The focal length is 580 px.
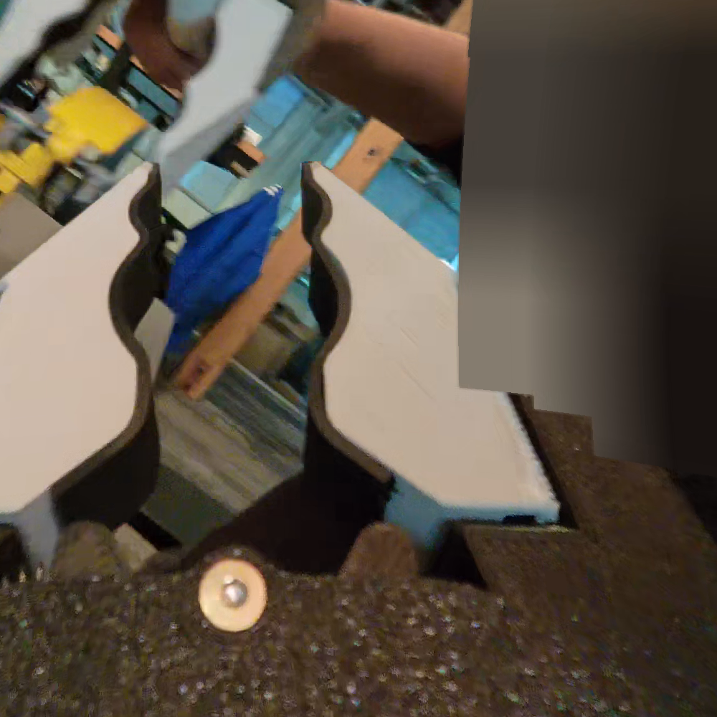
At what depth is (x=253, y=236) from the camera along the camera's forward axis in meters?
2.004

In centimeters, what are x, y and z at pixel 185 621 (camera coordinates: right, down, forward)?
(-1.6, 2.2, 5.4)

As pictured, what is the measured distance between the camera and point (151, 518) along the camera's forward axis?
0.429 metres

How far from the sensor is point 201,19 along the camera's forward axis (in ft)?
0.689

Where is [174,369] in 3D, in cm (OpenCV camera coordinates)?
(-100.5, 4.0, 300.2)

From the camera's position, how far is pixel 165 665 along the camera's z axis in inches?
2.04

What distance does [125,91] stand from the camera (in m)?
1.600

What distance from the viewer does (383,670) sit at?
0.056 meters

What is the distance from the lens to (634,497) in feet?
0.255

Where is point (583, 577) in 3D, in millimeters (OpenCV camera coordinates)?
(20, 20, 70)

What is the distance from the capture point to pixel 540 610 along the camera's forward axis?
0.218ft

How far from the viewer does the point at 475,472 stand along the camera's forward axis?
7.6 cm
